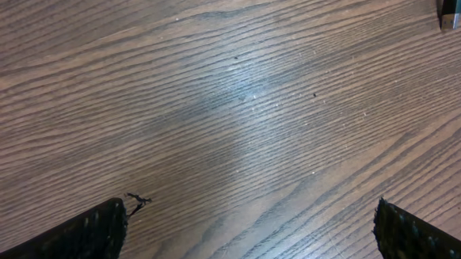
Distance from the jaw tips to the small plug at <451, 8> along the approach axis? Answer: Approx. 17.8cm.
does the gripper need to shift left to line up with the small plug at <451, 8> Answer: No.
camera view, up or down, to get the fingers pointed at the small plug at <451, 8> Answer: Up.
